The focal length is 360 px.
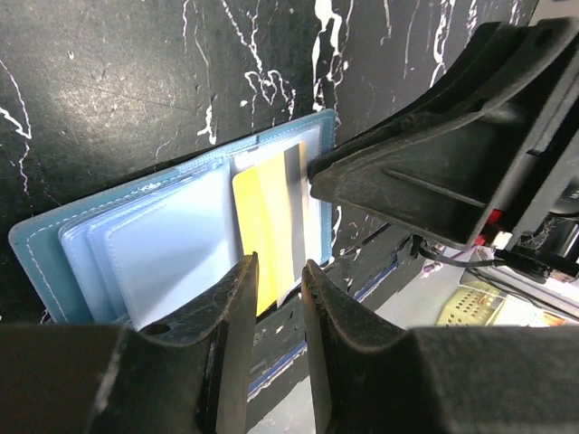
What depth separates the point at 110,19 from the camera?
0.104 meters

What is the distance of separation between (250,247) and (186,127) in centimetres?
6.6

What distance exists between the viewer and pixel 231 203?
160mm

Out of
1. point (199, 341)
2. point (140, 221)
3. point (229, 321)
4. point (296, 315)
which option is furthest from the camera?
point (296, 315)

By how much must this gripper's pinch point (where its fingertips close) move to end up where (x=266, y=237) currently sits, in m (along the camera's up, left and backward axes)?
(0.010, 0.007, -0.033)

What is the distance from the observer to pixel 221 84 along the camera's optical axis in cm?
14.0

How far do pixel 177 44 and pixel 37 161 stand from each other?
2.33 inches

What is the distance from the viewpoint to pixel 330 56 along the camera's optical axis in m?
0.179

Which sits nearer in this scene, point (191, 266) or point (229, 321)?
point (229, 321)

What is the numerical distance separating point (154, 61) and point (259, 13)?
1.94 inches

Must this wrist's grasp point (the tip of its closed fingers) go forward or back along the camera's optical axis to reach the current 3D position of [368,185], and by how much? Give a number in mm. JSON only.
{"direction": "forward", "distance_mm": 22}

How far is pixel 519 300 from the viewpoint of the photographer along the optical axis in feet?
2.409

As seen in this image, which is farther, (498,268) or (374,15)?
(498,268)

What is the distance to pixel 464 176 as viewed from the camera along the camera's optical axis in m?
0.165

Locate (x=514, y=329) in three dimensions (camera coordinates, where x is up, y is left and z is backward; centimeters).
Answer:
(-1.1, -2.2, -3.4)

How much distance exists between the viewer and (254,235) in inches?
6.88

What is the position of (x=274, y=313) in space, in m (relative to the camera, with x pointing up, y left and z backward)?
(-0.066, 0.006, -0.250)

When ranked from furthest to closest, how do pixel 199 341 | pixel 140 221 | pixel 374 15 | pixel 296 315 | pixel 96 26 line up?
pixel 296 315, pixel 374 15, pixel 140 221, pixel 96 26, pixel 199 341

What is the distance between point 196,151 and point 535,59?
0.456ft

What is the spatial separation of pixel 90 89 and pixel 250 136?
6.9 centimetres

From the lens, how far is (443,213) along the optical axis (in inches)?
6.85

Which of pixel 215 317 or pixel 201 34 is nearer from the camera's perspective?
pixel 215 317

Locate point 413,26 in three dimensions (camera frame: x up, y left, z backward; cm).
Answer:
(12.3, -8.3, -22.3)

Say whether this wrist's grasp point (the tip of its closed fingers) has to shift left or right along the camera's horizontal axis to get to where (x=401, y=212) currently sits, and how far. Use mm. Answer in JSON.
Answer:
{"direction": "right", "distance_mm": 61}

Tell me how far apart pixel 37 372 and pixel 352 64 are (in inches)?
7.87

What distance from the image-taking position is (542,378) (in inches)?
1.21

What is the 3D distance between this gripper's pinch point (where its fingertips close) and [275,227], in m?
0.039
